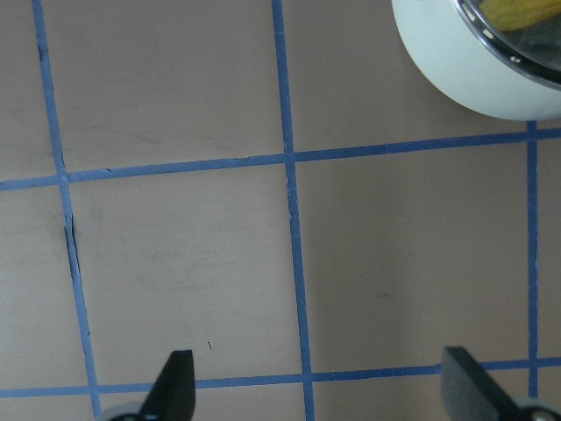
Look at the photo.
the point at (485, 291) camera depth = 17 in
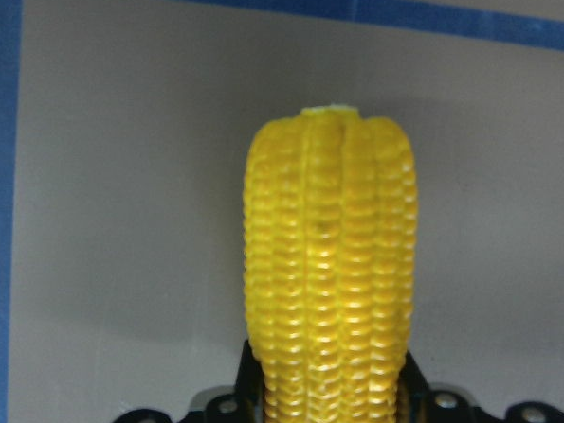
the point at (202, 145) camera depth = 6 in
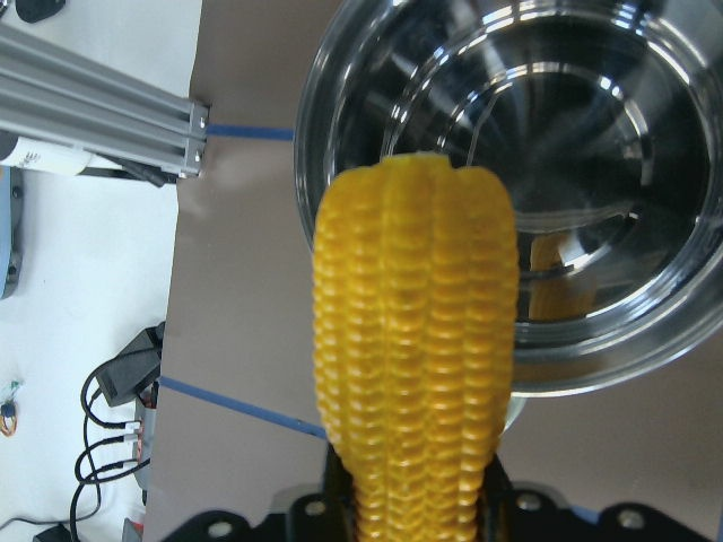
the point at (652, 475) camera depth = 13 in
